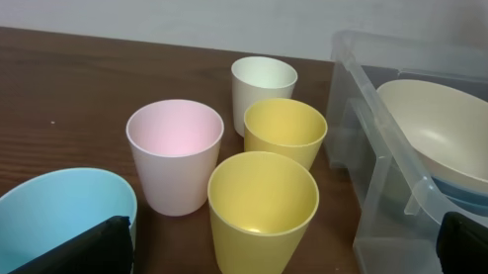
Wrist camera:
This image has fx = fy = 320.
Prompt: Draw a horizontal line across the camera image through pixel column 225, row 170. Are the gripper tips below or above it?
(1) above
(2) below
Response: (2)

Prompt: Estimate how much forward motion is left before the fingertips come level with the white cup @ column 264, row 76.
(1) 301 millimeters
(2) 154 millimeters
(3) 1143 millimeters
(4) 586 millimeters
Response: (1)

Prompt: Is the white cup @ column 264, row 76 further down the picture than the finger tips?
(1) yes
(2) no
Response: (2)

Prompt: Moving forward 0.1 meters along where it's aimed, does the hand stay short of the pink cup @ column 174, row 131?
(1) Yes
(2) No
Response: (1)

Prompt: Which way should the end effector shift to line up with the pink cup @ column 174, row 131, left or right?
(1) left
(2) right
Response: (1)

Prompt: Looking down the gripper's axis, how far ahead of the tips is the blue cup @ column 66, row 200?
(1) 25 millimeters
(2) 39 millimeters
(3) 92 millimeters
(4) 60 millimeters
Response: (3)

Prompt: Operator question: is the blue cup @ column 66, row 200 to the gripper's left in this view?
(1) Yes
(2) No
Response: (1)

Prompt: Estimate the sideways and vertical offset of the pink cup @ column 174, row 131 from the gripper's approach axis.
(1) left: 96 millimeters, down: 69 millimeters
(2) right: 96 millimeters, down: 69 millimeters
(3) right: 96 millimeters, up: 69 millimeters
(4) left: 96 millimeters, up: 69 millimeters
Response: (1)

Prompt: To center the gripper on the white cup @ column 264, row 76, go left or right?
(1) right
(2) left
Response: (2)

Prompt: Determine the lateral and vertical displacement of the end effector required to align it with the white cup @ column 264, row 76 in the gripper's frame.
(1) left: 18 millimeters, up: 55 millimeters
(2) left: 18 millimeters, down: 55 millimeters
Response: (2)

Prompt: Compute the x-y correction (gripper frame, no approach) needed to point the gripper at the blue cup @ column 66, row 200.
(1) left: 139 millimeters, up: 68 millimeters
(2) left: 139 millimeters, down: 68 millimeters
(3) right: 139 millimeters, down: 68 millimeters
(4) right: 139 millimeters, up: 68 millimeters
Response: (2)

